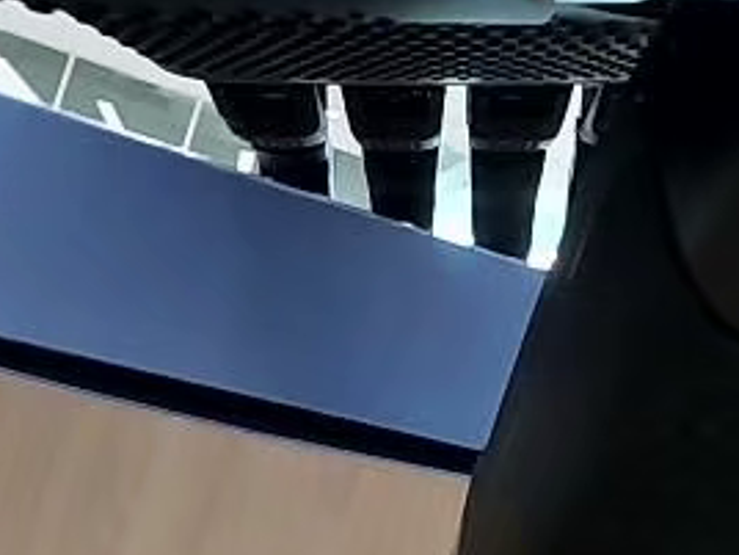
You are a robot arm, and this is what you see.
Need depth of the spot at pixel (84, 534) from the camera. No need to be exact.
39 cm

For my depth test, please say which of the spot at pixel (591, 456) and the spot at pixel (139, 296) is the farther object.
The spot at pixel (139, 296)

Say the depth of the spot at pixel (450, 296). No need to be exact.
13 cm

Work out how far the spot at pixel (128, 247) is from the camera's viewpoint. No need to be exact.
12 cm

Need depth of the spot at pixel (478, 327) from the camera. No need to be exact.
13 cm

